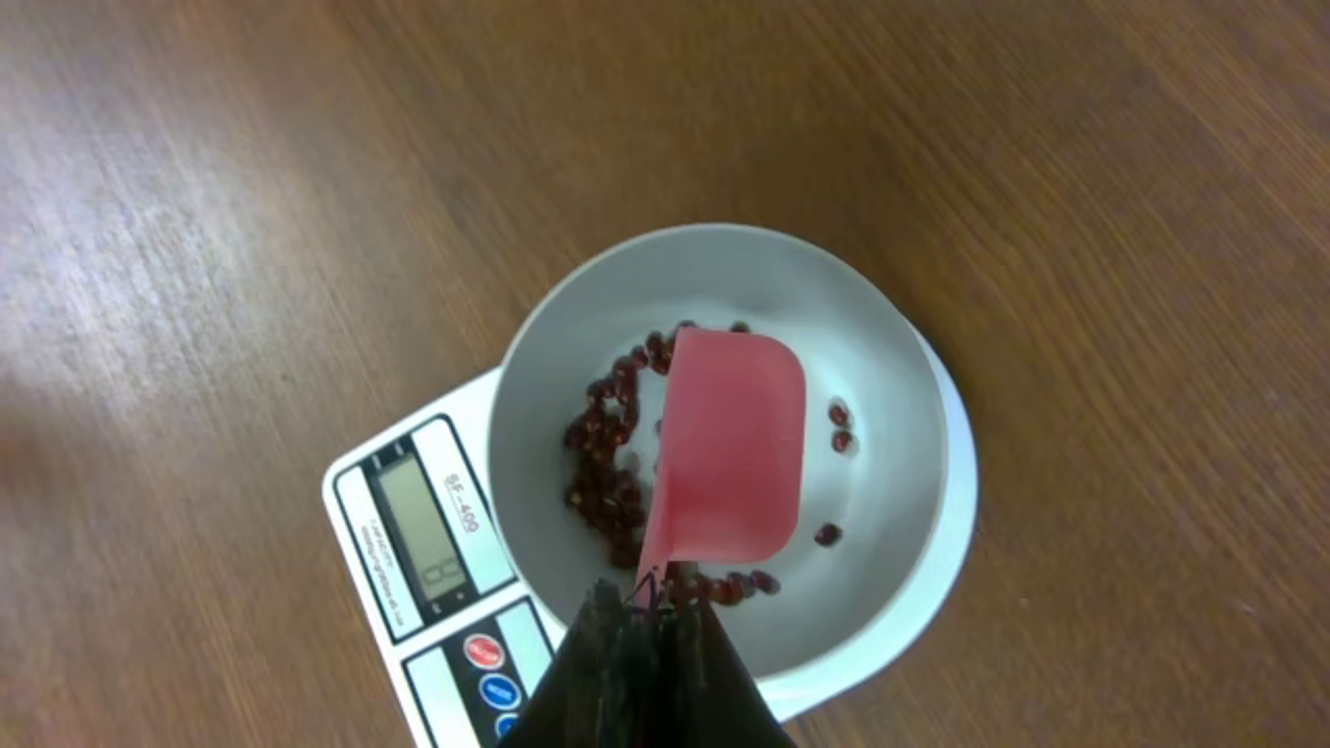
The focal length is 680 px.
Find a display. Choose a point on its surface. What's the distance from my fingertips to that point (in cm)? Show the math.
Where the fingertips would meet: at (657, 621), depth ≈ 9.5 cm
Display: at (431, 551), depth ≈ 24.5 cm
Ahead = object depth − fingertip depth = 24.5 − 9.5 = 15.0 cm
Right of the fingertips ≈ -8.3 cm
Down from the fingertips ≈ 3.0 cm
Total distance = √(ahead² + right² + down²) = √(15.0² + (-8.3)² + 3.0²) = 17.4 cm
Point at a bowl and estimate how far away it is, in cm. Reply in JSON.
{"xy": [713, 273], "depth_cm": 20.2}
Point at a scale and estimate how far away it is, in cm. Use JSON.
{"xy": [468, 634], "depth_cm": 23.7}
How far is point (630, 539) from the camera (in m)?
0.212
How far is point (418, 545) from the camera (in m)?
0.246
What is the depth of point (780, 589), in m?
0.202
